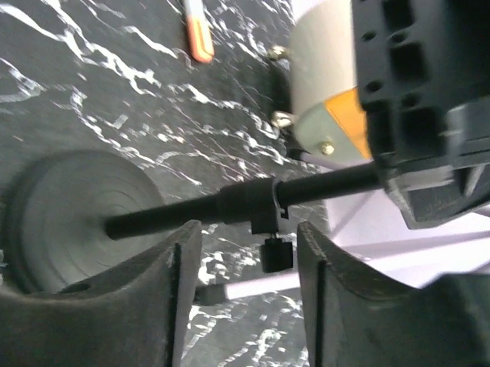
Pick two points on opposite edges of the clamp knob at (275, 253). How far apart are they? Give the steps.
Actual size ≈ 1.6 cm
Edge pixels: (275, 236), (277, 271)
Size in the image = √((277 − 275)² + (271 − 236)²) = 35 px
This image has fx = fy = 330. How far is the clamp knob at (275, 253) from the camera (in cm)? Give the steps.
Depth = focal length × actual size ÷ size in the image = 330 × 1.6 ÷ 35 = 15.1 cm
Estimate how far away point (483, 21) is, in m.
0.064
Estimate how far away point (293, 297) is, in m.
0.469
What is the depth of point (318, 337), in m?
0.092
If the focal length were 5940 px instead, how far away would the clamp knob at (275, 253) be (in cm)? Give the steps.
Depth = focal length × actual size ÷ size in the image = 5940 × 1.6 ÷ 35 = 271.5 cm
